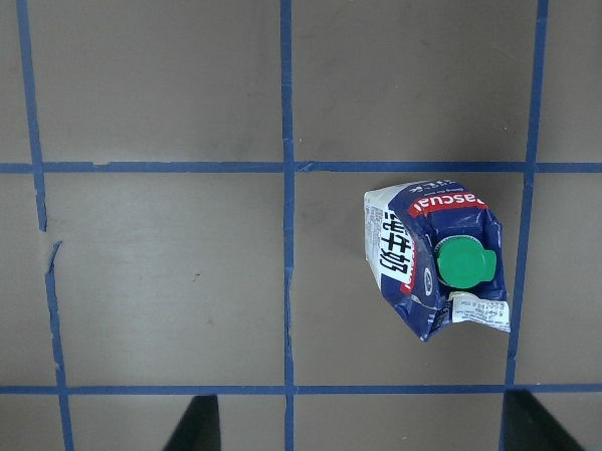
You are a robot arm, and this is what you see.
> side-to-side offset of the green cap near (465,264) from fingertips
Just about 7.3 cm to the right.
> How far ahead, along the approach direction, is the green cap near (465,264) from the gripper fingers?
12.5 cm.
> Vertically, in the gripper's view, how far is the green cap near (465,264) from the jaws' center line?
Looks like 2.9 cm up.
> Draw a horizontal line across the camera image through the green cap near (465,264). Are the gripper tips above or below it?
In the camera image, the gripper tips are below the green cap near (465,264).
